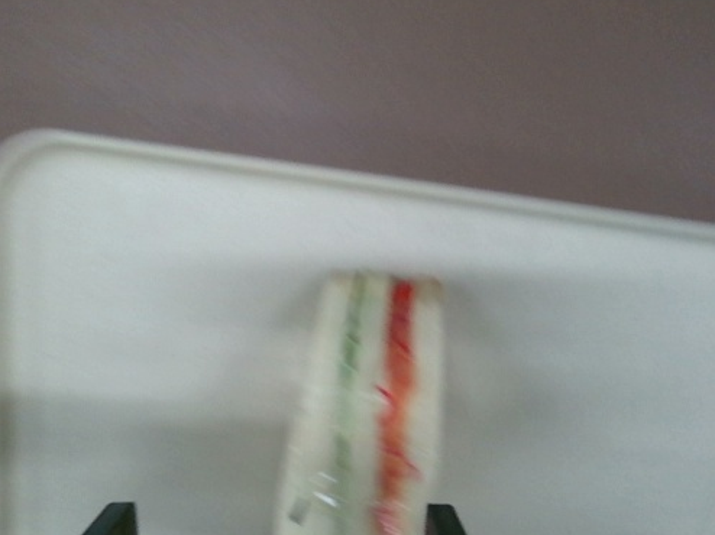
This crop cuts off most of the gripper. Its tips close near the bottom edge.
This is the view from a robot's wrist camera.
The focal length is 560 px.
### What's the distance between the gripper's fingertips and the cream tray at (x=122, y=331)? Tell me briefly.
5.2 inches away.

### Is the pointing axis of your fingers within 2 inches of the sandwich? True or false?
true

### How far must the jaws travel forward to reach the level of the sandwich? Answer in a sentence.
It's 1.8 inches.

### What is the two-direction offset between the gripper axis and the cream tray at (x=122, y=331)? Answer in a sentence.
The gripper should go 3.1 inches to the left and 1.6 inches up.

